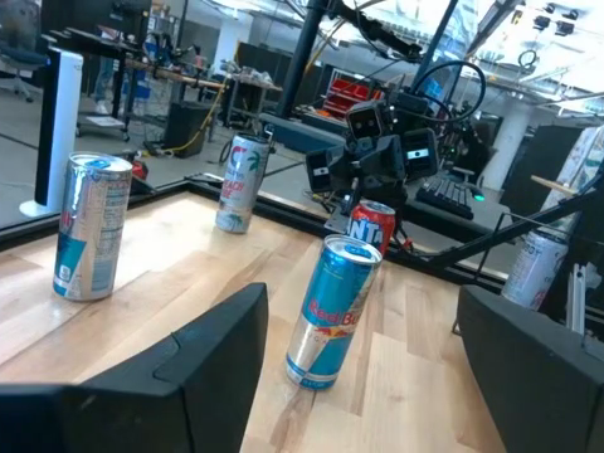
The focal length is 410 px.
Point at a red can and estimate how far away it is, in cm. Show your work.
Pixel: (371, 222)
Endpoints: (351, 213), (391, 234)
Span in pixels = √((391 - 351)² + (234 - 213)²) = 45 px
Actual span ≈ 6.6 cm
Depth = focal length · actual span / span in pixels = 410 · 6.6 / 45 = 60.1 cm
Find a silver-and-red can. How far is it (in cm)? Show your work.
Pixel: (249, 146)
Endpoints: (225, 180), (258, 187)
Span in pixels = √((258 - 225)² + (187 - 180)²) = 34 px
Actual span ≈ 5.4 cm
Depth = focal length · actual span / span in pixels = 410 · 5.4 / 34 = 65.1 cm
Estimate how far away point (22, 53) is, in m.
3.719
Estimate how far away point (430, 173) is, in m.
0.549
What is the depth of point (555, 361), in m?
0.069
